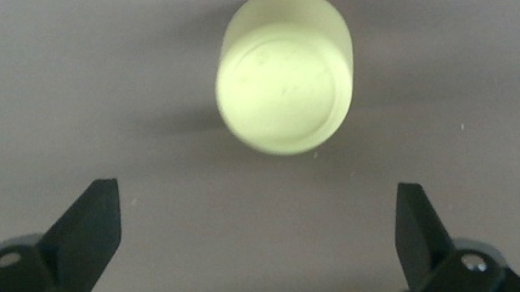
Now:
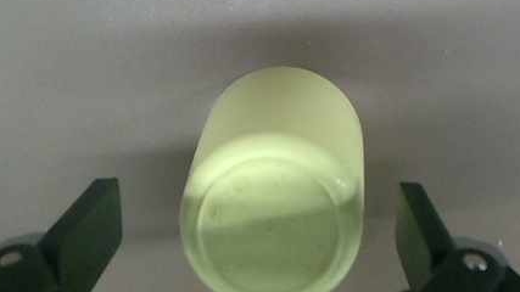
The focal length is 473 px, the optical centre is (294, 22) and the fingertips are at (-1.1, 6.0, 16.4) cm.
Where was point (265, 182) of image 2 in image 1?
[279, 56]
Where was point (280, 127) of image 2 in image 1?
[288, 19]
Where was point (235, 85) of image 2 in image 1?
[246, 4]
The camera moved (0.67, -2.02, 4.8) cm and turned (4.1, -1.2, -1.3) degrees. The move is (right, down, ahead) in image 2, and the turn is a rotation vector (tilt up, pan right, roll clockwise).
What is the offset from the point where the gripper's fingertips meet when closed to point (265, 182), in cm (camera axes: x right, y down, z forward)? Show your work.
In image 1: (279, 56)
Lens distortion: small
Without the rotation = (279, 56) rotated by (-4.1, 1.2, 1.3) degrees = (288, 90)
Shift in y = 90 - 182 = -92 px
Pixels from centre = 90 - 22 = 68 px
Depth = (focal length * move down - pixels from centre * move ahead) / shift = (473 * (-2.02) - 68 * 4.8) / (-92) = (-955.46 - 326.4) / (-92) = -1281.86 / (-92) = 13.9 cm
Right of the camera = (x - centre x) * depth / focal length = (265 - 294) * 13.9 / 473 = -0.9 cm
Down from the camera = (y - centre y) * depth / focal length = (182 - 22) * 13.9 / 473 = 4.7 cm
From the fingertips = (right, down, depth) - fingertips = (-0.9, 4.7, 13.9) - (-1.1, 6.0, 16.4) = (0.2, -1.3, -2.5) cm
Would closing now pinch that exact spot? maybe
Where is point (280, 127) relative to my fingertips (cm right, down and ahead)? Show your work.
In image 1: (288, 19)
Lens distortion: small
Without the rotation = (288, 19) rotated by (-4.1, 1.2, 1.3) degrees = (298, 53)
Shift in y = 53 - 127 = -74 px
Pixels from centre = 53 - 22 = 31 px
Depth = (focal length * move down - pixels from centre * move ahead) / shift = (473 * (-2.02) - 31 * 4.8) / (-74) = (-955.46 - 148.8) / (-74) = -1104.26 / (-74) = 14.9 cm
Right of the camera = (x - centre x) * depth / focal length = (280 - 294) * 14.9 / 473 = -0.4 cm
Down from the camera = (y - centre y) * depth / focal length = (127 - 22) * 14.9 / 473 = 3.3 cm
From the fingertips = (right, down, depth) - fingertips = (-0.4, 3.3, 14.9) - (-1.1, 6.0, 16.4) = (0.7, -2.7, -1.5) cm
Would closing now pinch that exact spot? no
